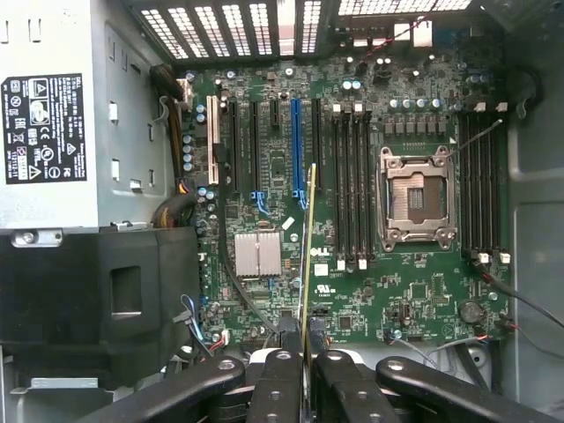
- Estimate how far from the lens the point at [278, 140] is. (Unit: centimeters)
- I'd say 35 centimeters.
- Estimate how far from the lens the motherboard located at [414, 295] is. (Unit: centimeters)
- I'd say 35 centimeters.
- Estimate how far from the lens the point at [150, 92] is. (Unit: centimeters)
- I'd say 30 centimeters.
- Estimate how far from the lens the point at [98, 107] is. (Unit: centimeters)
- I'd say 21 centimeters.
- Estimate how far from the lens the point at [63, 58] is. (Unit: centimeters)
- I'd say 21 centimeters.
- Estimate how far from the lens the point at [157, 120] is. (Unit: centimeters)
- I'd say 30 centimeters.
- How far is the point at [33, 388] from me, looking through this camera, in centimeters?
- It's 22 centimeters away.
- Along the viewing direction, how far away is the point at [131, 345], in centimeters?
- 22 centimeters.
